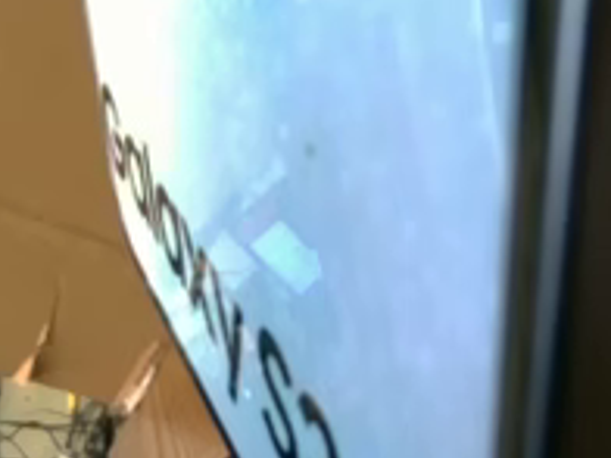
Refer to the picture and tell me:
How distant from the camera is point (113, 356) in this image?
35.24 inches

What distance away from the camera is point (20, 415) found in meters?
3.432

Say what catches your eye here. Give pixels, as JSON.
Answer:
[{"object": "screen", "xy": [325, 191]}]

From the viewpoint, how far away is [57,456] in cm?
307.1

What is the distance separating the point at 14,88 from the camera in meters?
0.760

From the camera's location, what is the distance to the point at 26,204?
805mm
